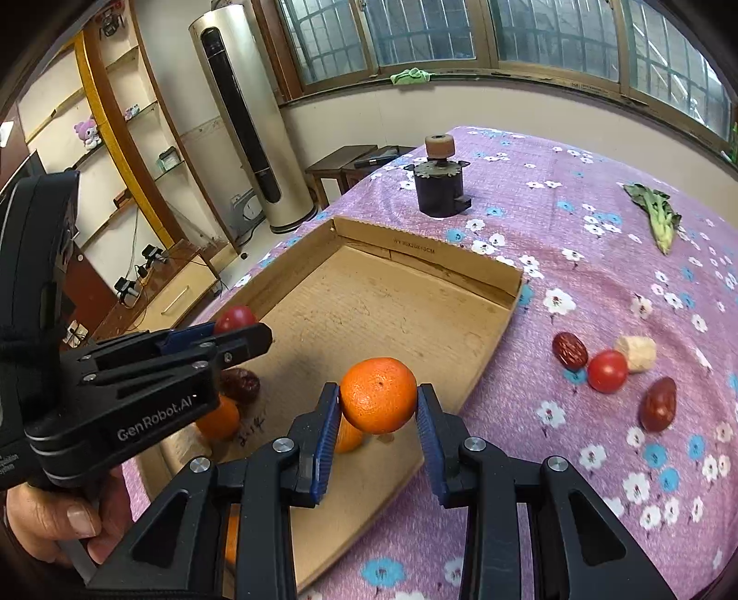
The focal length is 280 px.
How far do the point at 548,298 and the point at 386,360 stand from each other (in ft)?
0.531

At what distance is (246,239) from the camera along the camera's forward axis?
76.66 inches

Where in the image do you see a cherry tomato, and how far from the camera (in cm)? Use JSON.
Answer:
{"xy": [608, 370], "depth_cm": 13.9}

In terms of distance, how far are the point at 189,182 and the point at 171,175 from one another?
0.147m

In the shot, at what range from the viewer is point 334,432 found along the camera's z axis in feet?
0.327

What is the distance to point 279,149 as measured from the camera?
1.520 meters

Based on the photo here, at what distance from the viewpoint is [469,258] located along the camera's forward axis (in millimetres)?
209

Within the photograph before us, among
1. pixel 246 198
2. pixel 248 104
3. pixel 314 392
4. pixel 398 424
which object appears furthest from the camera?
pixel 246 198

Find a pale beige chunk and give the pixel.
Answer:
(638, 353)

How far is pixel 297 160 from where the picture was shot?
183.1 cm

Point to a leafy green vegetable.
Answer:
(655, 215)

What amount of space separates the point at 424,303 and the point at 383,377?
129mm

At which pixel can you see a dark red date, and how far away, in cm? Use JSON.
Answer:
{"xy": [241, 384], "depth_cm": 19.0}

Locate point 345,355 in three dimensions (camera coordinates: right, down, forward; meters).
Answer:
(-0.024, 0.028, 0.214)

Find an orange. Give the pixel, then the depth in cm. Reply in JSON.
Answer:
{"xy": [378, 395], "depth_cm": 11.0}

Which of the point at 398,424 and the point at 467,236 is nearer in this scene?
the point at 398,424

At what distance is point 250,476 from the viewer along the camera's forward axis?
62 mm

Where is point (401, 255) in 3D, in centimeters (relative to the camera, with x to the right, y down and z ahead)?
(2.4, -5.9, 26.3)

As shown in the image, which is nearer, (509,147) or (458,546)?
(458,546)

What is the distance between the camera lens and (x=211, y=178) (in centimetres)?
153.3

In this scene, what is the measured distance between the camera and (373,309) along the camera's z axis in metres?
0.238

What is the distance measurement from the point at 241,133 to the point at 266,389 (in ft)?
5.771
